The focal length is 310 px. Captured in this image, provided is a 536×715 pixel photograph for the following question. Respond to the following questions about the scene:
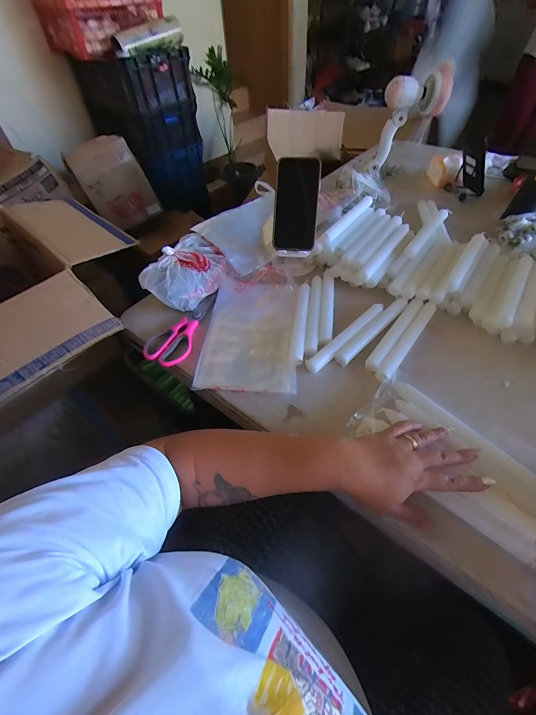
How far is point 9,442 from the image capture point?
66.4 centimetres

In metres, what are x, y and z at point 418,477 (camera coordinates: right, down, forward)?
(0.161, 0.128, 0.329)

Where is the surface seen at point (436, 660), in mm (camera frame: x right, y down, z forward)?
(220, 397, 404)

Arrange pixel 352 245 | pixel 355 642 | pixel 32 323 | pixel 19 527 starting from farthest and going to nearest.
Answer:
pixel 352 245
pixel 32 323
pixel 355 642
pixel 19 527

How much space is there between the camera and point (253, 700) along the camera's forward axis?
16.8 cm

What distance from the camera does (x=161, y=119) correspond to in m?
1.706

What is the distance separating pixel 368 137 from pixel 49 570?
67.07 inches

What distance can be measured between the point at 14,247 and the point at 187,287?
18.83 inches

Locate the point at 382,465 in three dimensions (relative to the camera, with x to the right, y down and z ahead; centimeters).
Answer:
(12.3, 11.6, 32.9)

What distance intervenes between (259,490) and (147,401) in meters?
0.806

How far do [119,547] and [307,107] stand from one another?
4.905ft

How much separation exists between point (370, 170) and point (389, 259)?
1.181 feet

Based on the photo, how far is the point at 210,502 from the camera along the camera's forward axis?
0.341m

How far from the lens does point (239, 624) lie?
219 millimetres

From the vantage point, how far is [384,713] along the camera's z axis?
1.175 ft

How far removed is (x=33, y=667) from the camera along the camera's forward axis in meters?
0.155

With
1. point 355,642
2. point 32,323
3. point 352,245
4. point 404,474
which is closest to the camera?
point 404,474

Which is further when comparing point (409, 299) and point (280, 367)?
point (409, 299)

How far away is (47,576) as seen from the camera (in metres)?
0.185

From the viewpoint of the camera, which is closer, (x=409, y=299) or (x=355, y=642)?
(x=355, y=642)

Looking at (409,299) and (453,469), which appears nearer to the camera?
(453,469)

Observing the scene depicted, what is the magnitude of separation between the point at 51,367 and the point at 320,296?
457 millimetres

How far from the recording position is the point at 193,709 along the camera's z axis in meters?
0.154
